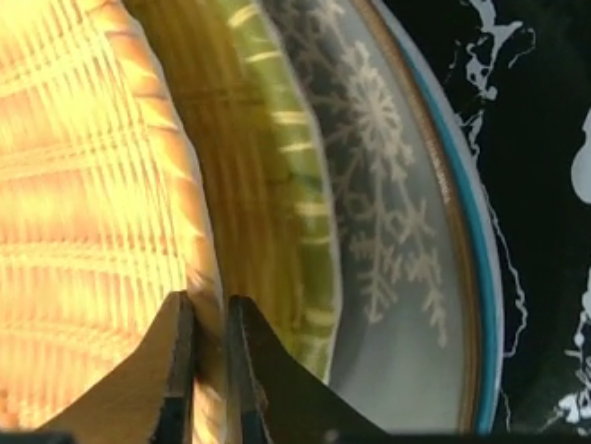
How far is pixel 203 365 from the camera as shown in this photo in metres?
0.140

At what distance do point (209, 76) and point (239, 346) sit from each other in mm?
67

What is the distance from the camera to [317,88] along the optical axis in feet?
0.518

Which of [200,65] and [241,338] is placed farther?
[200,65]

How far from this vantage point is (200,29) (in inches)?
6.06

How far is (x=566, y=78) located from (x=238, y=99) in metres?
0.073

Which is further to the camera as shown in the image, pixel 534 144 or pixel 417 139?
pixel 534 144

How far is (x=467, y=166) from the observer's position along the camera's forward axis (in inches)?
5.51

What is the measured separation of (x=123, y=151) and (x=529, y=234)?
0.103m

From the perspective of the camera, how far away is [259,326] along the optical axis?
4.79 inches

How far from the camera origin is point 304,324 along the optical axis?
0.153 metres

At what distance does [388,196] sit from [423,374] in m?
0.038

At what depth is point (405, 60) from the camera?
134 millimetres

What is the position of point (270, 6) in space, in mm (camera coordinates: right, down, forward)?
(-6, -49, 159)

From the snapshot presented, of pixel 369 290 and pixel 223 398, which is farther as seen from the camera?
pixel 369 290

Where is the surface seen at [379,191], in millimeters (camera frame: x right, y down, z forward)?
(18, -6, 152)

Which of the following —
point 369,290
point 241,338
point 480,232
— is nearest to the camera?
point 241,338

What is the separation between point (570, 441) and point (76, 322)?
0.616 ft

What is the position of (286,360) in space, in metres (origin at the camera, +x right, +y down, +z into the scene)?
(-0.001, 0.020, 0.105)

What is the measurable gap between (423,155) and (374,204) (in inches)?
0.94

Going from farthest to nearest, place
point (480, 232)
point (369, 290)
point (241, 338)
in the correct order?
point (369, 290)
point (480, 232)
point (241, 338)

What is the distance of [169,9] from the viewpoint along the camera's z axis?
0.159m

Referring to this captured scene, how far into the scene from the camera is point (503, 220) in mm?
179
